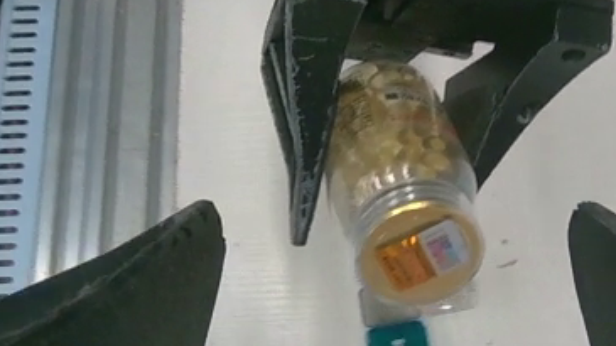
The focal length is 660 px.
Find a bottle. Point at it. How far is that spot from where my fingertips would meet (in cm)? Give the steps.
Where the fingertips would meet: pixel (397, 216), depth ≈ 14.9 cm
Bottle: pixel (405, 188), depth ≈ 19.4 cm
Forward = object depth − fingertip depth = 19.4 − 14.9 = 4.5 cm
Right of the fingertips ≈ 0.2 cm
Down from the fingertips ≈ -0.3 cm
Distance = √(forward² + right² + down²) = √(4.5² + 0.2² + (-0.3)²) = 4.5 cm
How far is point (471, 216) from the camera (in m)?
0.194
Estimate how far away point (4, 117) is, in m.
0.451
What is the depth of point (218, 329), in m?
0.431
